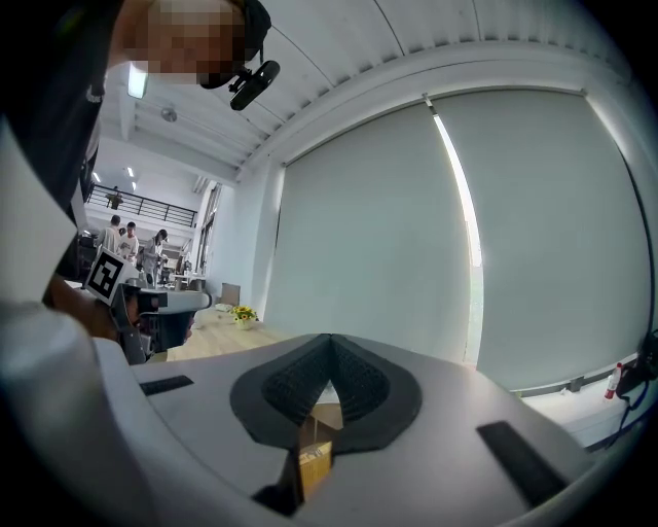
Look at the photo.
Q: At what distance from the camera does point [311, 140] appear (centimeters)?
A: 146.5 centimeters
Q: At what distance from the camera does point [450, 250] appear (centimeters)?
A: 75.0 centimeters
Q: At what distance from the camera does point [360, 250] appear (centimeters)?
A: 107.5 centimeters
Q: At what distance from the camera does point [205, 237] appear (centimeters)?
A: 493.5 centimeters
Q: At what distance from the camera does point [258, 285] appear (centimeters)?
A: 153.7 centimeters
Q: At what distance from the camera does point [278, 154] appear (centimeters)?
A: 171.7 centimeters
